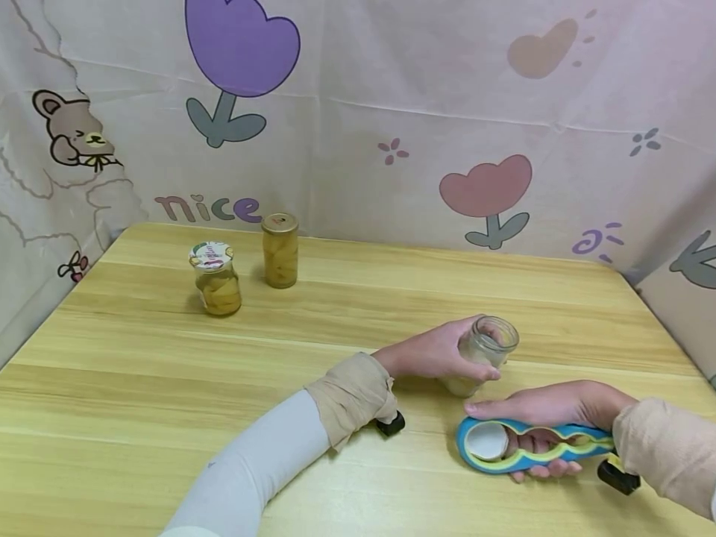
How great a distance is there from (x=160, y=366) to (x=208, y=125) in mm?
397

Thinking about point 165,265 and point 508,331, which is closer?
point 508,331

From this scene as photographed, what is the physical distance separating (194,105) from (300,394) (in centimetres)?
46.8

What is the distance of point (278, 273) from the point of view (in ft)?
1.856

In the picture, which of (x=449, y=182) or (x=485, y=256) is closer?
(x=449, y=182)

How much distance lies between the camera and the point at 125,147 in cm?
52.8

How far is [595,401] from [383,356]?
0.718ft

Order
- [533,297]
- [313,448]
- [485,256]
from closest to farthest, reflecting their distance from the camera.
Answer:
[313,448] < [533,297] < [485,256]

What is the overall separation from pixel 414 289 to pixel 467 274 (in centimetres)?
11.5

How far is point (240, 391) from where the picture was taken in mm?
445

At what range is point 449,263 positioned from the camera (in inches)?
26.88

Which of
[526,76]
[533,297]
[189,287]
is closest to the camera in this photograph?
[526,76]

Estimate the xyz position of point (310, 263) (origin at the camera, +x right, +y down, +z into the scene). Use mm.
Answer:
(-87, -10, 630)

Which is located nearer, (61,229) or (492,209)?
(61,229)

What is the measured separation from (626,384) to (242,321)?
0.574 meters

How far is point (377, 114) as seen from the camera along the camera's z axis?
1.640ft

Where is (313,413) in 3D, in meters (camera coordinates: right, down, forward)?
(-0.048, 0.170, 0.362)

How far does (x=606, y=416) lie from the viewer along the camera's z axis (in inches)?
14.69

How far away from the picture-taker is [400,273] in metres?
0.646

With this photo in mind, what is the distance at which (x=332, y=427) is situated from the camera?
372 millimetres

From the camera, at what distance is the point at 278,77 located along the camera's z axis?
45.4 cm

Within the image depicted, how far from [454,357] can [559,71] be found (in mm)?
428

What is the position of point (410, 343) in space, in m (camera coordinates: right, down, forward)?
(0.065, 0.105, 0.442)
